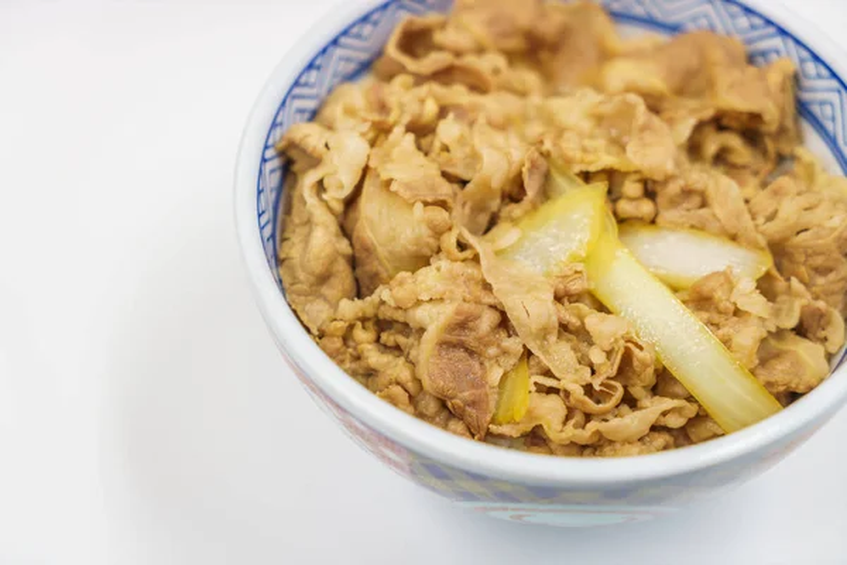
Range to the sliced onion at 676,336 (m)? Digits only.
0.31
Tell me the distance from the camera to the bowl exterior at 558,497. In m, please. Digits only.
0.29
